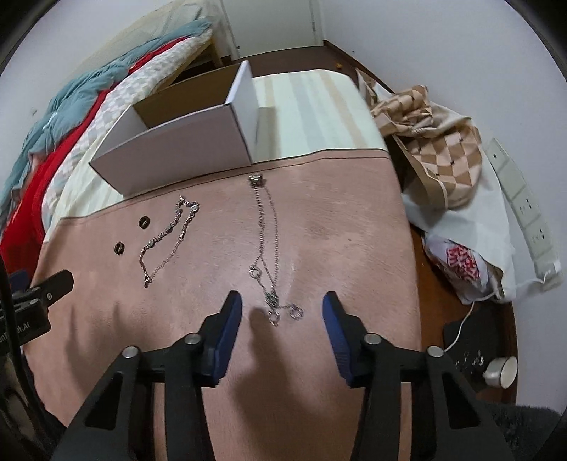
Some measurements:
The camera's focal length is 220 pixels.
1. What is the distance between the camera and pixel (166, 333) (inches)?
5.5 inches
2. Pixel (364, 278) — depth (inches)?
5.5 inches
3. Find the depth of pixel (451, 139). I need it in inches.
16.6 inches
4. Which sits closer to the camera, pixel (170, 166) or pixel (362, 98), in this frame?
Pixel (170, 166)
5. Of the two, pixel (123, 243) and pixel (220, 343), which is closest to the camera?
Pixel (220, 343)
